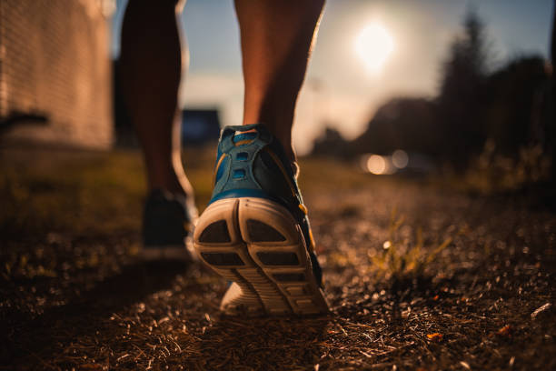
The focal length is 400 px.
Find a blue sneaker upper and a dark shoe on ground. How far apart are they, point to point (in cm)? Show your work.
Blue sneaker upper: at (260, 175), depth ≈ 41.6 cm
Dark shoe on ground: at (259, 229), depth ≈ 38.2 cm
Gap in the image plane ≈ 5.3 cm
Depth gap = 41.6 - 38.2 = 3.4 cm
Straight-line distance = sqrt(gap in the image plane^2 + depth gap^2) = sqrt(5.3^2 + 3.4^2) = 6.3 cm
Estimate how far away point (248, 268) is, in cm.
41.1
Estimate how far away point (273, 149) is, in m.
0.43
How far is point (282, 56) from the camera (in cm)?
44.4
